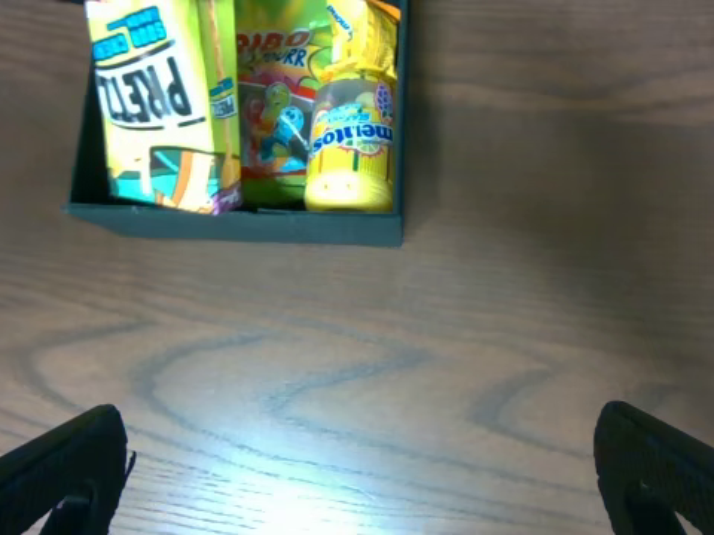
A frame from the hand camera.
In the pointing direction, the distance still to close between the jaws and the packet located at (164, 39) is 206 mm.
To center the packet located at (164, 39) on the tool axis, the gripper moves 100 mm left and 75 mm up.
